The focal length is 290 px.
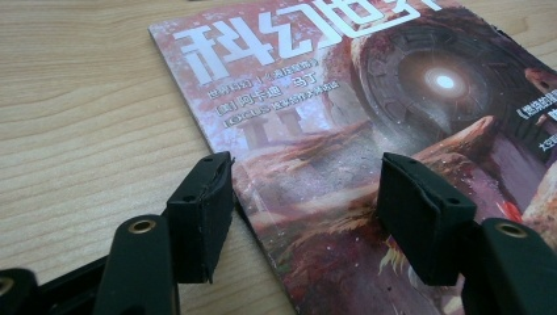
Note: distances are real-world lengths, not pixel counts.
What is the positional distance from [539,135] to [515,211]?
0.051 m

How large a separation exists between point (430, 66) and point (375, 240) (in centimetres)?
11.5

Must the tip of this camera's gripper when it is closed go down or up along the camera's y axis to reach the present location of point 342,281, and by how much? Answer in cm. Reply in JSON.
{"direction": "down", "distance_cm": 2.8}

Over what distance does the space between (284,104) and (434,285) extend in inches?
3.31

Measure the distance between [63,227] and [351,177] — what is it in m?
0.102

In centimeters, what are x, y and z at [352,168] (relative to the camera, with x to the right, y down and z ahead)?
(2.7, 0.4, 10.3)

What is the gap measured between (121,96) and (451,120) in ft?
0.495

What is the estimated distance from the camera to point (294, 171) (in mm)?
100

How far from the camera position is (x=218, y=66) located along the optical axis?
134 millimetres

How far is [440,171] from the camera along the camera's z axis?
0.349 ft

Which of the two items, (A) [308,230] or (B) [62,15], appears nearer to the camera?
(A) [308,230]

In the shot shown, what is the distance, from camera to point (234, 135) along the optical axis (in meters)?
0.107

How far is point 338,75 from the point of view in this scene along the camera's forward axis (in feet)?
0.461

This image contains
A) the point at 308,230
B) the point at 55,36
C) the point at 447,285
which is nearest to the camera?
the point at 447,285

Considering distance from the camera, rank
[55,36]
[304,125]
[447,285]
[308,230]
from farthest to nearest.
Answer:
[55,36] > [304,125] > [308,230] > [447,285]

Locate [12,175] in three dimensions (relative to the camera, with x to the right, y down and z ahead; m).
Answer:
(-0.101, 0.007, 0.107)

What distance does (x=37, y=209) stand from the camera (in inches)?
3.99

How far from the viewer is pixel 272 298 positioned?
0.084m

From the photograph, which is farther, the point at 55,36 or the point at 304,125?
the point at 55,36

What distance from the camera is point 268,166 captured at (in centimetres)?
10.0

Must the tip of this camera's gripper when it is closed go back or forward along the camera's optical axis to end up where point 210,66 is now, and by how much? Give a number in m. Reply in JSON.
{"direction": "forward", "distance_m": 0.019}

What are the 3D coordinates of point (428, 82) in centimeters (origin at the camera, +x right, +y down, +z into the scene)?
(7.7, -3.9, 14.6)

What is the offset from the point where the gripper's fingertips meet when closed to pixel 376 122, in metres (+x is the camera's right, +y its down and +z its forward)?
(0.032, -0.022, 0.008)

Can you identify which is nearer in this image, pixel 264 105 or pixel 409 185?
pixel 409 185

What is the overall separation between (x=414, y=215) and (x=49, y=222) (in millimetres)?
119

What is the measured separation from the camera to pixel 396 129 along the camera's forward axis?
0.393 ft

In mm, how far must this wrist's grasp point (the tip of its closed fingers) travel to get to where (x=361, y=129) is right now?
31
